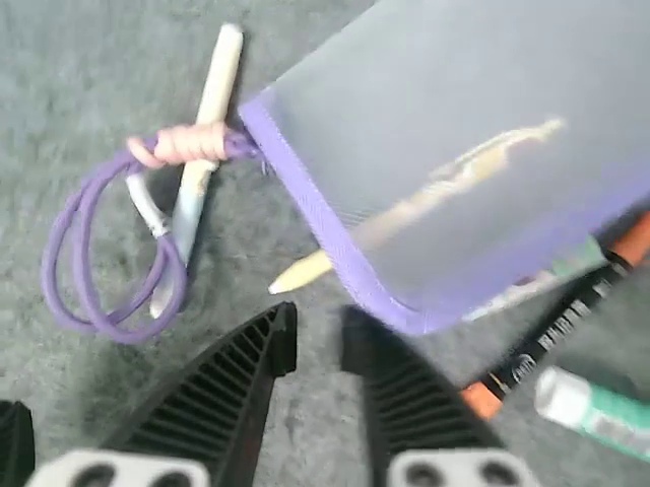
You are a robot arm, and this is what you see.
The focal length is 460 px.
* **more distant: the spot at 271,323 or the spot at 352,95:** The spot at 352,95.
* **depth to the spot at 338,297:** 21.0 centimetres.
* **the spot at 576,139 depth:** 19.7 centimetres.
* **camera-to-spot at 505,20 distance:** 20.6 centimetres.
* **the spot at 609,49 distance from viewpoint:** 19.8 centimetres.
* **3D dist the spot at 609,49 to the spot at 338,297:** 16.0 centimetres.
